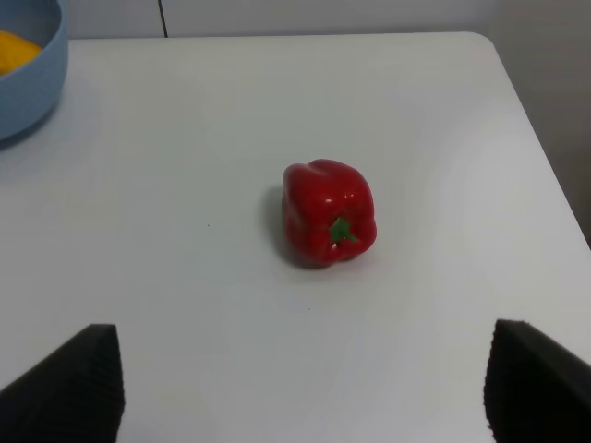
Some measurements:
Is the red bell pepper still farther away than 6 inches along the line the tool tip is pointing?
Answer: Yep
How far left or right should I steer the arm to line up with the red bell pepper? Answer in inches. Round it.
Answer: 1 inch to the right
